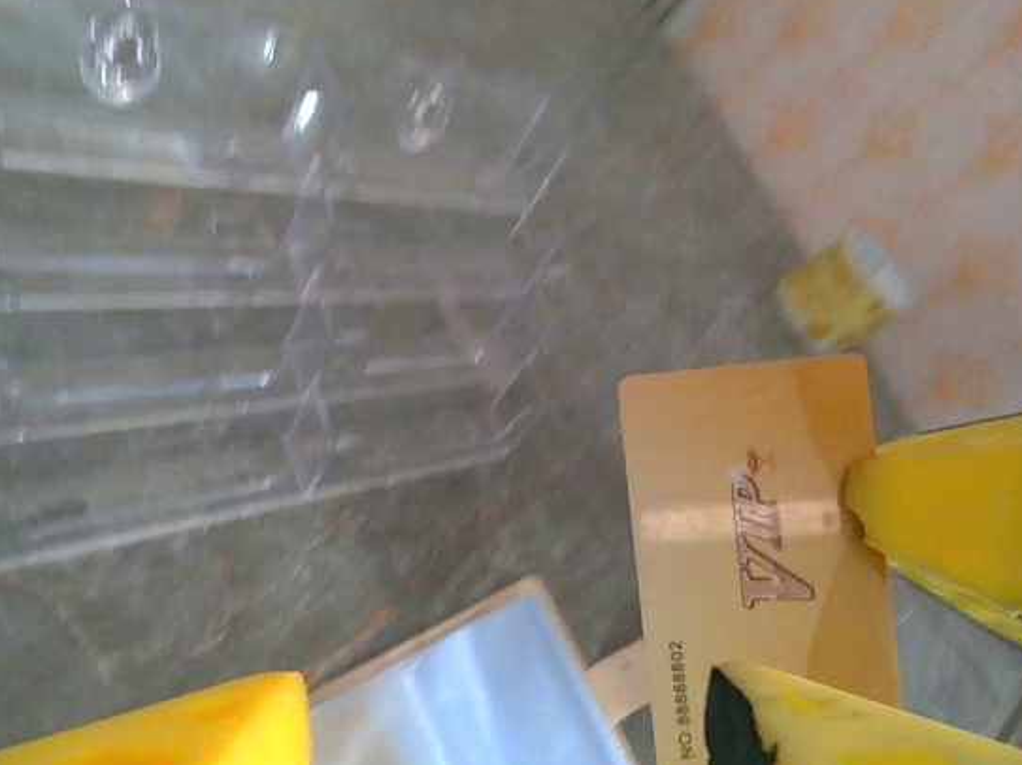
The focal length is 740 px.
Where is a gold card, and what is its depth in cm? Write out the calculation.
Position in the image: (758, 571)
Edge pixels: (640, 581), (880, 556)
Span in pixels = sqrt((880 - 640)**2 + (581 - 556)**2) = 241 px
True span ~ 5.2 cm
Distance = focal length * true span / span in pixels = 740 * 5.2 / 241 = 16.0 cm
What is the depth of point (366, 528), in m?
0.260
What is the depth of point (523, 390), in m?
0.343
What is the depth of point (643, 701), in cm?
29.3
